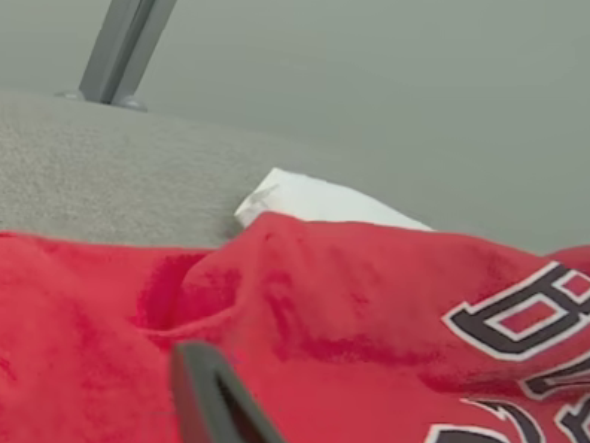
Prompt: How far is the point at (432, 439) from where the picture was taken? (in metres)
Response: 0.226 metres

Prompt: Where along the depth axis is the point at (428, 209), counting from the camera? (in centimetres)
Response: 46.5 centimetres

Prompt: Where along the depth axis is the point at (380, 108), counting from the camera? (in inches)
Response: 35.2 inches

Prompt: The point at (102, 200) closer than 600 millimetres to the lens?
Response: yes

